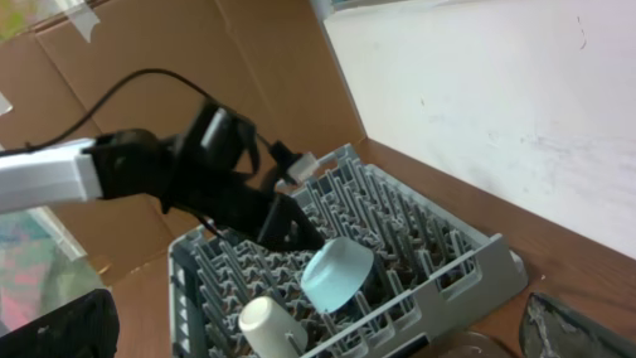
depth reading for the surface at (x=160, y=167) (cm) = 42.2
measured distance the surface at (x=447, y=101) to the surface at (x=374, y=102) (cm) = 31.0
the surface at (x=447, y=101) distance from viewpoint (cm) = 74.4
